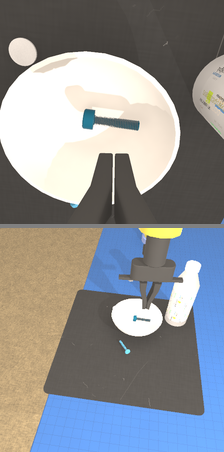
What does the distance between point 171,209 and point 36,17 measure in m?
0.22

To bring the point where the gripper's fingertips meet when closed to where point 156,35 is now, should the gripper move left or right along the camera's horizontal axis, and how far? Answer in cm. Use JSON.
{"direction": "right", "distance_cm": 3.0}

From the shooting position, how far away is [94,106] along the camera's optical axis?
6.00 inches

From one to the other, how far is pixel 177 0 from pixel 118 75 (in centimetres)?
6.0

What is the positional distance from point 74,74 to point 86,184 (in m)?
0.09

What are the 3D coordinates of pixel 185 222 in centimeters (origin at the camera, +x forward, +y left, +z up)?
(21.6, -8.2, -12.5)

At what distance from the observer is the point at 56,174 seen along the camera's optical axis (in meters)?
0.16

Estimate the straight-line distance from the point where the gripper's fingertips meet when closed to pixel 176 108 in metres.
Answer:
0.08

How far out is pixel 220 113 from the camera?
11.0 cm

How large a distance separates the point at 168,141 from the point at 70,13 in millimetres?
110

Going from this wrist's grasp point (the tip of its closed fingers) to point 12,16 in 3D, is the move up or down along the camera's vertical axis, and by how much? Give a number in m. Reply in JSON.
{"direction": "up", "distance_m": 0.096}

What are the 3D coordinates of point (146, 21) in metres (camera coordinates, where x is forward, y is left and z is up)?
(0.129, -0.023, 0.061)

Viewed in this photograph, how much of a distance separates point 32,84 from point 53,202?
0.14 metres

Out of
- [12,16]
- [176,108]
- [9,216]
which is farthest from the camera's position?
[9,216]

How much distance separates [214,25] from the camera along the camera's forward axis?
0.426 feet

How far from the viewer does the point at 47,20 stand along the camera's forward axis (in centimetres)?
13.0

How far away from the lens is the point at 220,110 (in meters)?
0.11

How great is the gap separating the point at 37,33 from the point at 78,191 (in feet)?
0.42

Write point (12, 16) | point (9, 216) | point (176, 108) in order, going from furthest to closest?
point (9, 216)
point (176, 108)
point (12, 16)

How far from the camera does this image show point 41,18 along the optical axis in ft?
0.42

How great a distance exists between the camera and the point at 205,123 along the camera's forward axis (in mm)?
162

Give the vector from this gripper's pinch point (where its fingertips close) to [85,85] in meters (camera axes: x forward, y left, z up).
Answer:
(0.040, 0.021, 0.051)

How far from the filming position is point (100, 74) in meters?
0.13

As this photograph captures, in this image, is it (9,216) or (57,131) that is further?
(9,216)

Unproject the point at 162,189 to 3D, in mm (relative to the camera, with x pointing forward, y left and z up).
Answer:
(195, -51, -79)

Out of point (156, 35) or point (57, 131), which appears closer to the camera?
point (156, 35)

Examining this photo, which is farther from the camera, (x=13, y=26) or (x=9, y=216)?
(x=9, y=216)
